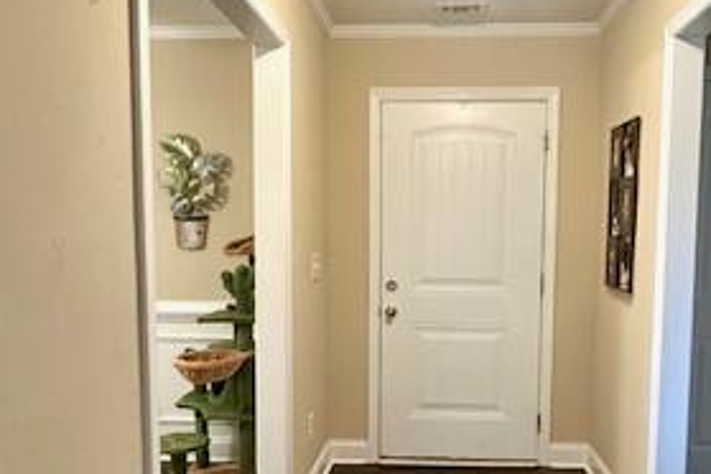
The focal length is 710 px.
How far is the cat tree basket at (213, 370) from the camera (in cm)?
327.9
